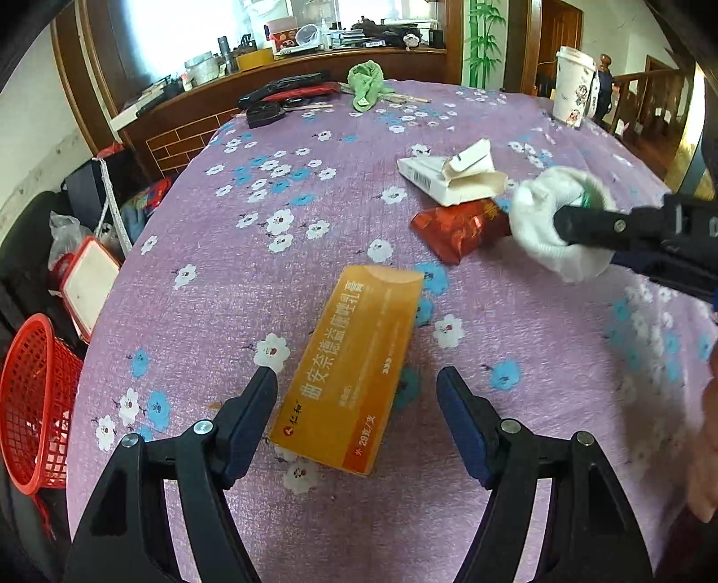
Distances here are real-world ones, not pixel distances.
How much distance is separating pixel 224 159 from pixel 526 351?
403 mm

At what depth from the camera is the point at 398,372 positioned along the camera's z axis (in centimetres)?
11.8

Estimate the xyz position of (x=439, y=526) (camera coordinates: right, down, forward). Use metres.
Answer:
(0.040, 0.110, 0.095)

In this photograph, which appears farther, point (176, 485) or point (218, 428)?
point (176, 485)

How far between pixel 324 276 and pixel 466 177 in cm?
11.9

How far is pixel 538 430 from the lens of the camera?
0.374 feet

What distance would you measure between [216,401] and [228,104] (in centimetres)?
85.9

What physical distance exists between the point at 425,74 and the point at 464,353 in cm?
80.4

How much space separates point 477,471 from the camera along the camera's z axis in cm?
6.7

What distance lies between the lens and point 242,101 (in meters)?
0.417

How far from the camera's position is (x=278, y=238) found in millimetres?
210

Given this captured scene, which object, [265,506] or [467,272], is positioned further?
[467,272]

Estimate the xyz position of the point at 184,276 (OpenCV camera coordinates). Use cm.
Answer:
(-14.4, -1.8, 19.7)

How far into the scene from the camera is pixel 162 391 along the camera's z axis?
0.467ft

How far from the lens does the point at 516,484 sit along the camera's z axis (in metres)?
0.049

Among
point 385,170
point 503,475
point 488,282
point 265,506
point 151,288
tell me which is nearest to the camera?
point 503,475

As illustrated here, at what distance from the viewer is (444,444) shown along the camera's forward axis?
0.391 ft

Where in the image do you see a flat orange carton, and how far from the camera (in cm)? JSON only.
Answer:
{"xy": [355, 363], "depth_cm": 12.2}
